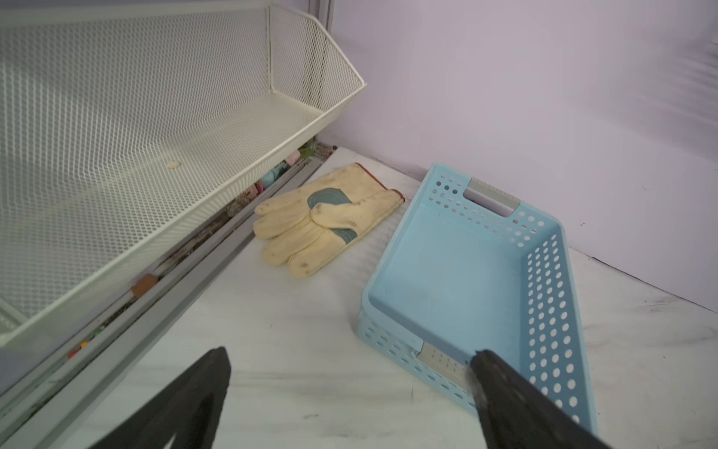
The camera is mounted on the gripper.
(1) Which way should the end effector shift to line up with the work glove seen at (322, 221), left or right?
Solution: left
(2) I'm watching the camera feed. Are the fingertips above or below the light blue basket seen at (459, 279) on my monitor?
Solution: below
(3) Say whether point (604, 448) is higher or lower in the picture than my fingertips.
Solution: lower
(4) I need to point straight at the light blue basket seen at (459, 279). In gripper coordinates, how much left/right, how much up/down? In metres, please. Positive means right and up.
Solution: 0.159, -0.156
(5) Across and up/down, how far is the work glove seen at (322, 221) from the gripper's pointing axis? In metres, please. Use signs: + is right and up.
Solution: -0.045, -0.081
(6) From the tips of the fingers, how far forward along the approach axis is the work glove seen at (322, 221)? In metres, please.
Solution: 0.272
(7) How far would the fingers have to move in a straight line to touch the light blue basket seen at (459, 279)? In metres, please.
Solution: 0.326
